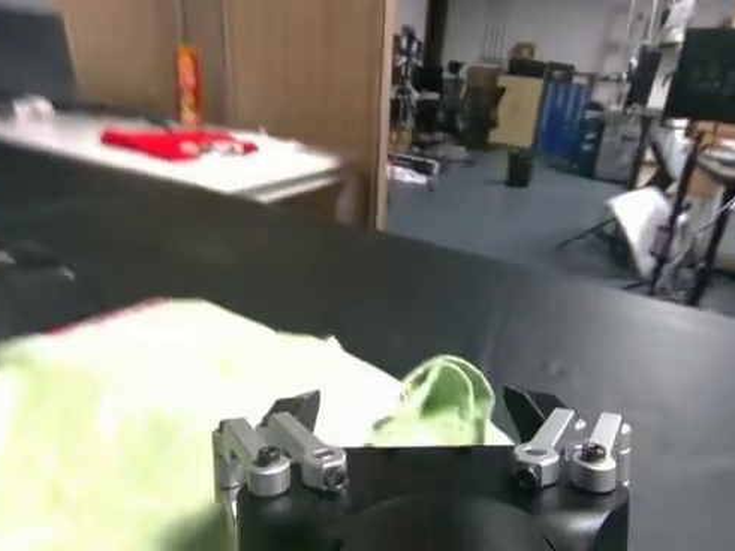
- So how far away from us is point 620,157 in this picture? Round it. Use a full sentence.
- From where the picture was taken, point 620,157 is about 5.54 m away.
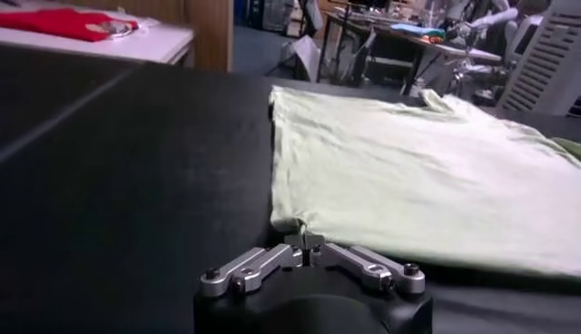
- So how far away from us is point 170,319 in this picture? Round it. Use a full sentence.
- From where the picture was taken, point 170,319 is about 0.20 m away.
